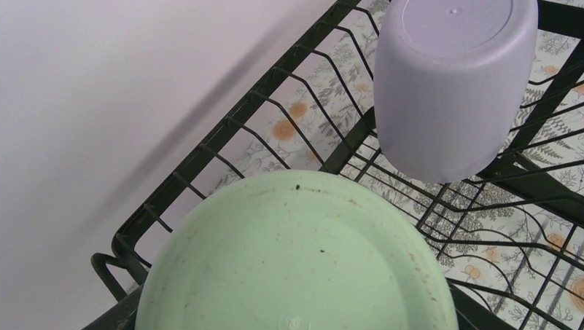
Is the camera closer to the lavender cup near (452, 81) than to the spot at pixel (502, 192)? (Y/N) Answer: Y.
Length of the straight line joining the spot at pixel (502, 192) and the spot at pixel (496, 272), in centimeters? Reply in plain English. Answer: The distance from the spot at pixel (502, 192) to the spot at pixel (496, 272) is 9.6 cm.
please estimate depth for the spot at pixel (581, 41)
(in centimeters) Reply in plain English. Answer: The spot at pixel (581, 41) sits 19.1 cm from the camera.
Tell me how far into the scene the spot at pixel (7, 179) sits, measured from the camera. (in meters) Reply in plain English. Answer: From the viewpoint of this photo, the spot at pixel (7, 179) is 0.254 m away.
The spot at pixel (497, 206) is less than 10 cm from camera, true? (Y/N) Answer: N.
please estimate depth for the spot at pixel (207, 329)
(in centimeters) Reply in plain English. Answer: Seen from the camera, the spot at pixel (207, 329) lies at a depth of 6.1 cm.
